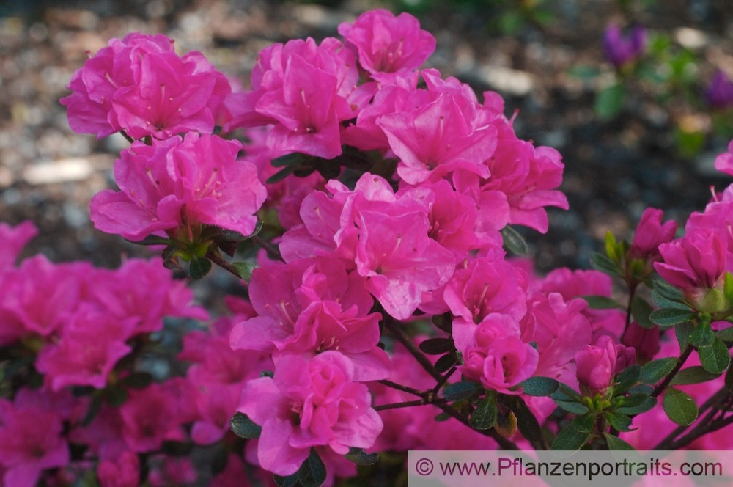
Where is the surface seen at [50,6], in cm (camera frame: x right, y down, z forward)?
(-132, -99, 344)

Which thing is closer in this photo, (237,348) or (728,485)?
(237,348)

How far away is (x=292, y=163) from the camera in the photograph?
1.15 meters

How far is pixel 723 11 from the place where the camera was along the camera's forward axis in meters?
3.55

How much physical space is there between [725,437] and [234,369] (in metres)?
0.82

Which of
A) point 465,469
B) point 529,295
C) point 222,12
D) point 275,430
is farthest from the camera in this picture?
point 222,12

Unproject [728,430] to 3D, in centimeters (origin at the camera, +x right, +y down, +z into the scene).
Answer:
(59, 30, 135)

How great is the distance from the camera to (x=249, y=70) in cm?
325

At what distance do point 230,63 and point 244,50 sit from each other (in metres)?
0.12

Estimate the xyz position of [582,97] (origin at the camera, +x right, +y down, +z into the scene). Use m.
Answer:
(0.84, -0.57, 3.20)

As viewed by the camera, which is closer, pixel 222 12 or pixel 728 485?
pixel 728 485

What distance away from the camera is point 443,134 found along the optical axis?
1.04 metres

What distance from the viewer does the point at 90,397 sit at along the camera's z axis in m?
1.47

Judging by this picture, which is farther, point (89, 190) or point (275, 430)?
point (89, 190)

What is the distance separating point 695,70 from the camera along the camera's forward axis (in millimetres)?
3219

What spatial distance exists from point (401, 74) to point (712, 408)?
688mm

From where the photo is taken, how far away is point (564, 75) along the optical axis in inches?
129

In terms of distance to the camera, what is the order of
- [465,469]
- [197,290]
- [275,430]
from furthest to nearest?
[197,290] > [465,469] > [275,430]

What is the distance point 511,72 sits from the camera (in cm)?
327

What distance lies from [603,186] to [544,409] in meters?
1.92

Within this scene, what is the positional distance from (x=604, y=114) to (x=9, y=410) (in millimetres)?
2295

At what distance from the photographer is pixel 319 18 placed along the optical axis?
11.7 feet

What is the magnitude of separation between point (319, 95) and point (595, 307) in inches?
20.5
